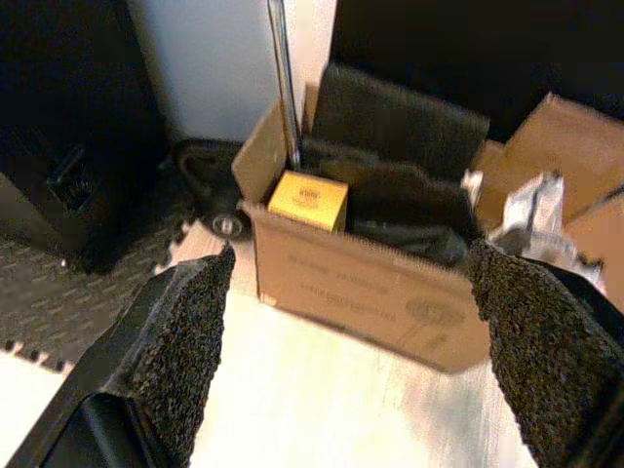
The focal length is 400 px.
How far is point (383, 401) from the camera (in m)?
0.802
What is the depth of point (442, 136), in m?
0.577
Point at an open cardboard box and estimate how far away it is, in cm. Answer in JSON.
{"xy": [362, 284], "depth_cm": 61.1}
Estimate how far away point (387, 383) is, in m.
0.825
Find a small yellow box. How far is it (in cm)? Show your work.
Pixel: (307, 200)
Edges: (274, 191), (345, 209)
Size in pixels = √((345 - 274)² + (209 - 191)²) = 73 px
True size ≈ 11.3 cm
Depth = focal length · true size / size in pixels = 400 · 11.3 / 73 = 61.9 cm
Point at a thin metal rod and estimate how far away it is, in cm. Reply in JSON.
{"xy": [284, 78], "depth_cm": 56.0}
